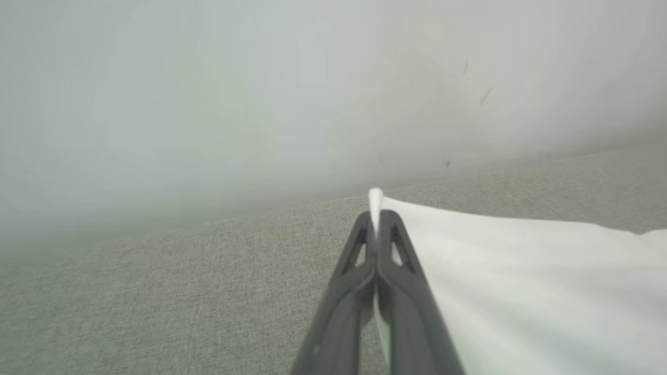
Can you tell how far the pale wall at (x=272, y=48) is from the camera, in meters? No need to be exact. Just the number.
0.30
Kindly provide the distance between the surface at (x=144, y=171) and the pale wall at (x=272, y=48). Measure in meters. No need to be exact. Just the number.
0.17
Depth order question: does the surface at (x=8, y=329) come after the surface at (x=433, y=68) going away from the camera?
nope
Taking depth into account, what's the distance between the surface at (x=433, y=68) and the surface at (x=8, y=329), in meters? No need to be exact. Just the number.
0.36
What's the difference between how far the surface at (x=144, y=171) is and how far the surface at (x=552, y=197) is from the camera, in meters? No need to be exact. Just the number.
0.07
Is the surface at (x=221, y=279) or the surface at (x=280, y=128) the nearer one?
surface at (x=221, y=279)
What's the range from the camera to the surface at (x=170, y=242), in meters? No need to be exact. Just the number.
0.24
Please determine how far apart the surface at (x=170, y=242) and the surface at (x=221, y=279) are. Measure in meters. No need to be exact. Just the number.
0.05
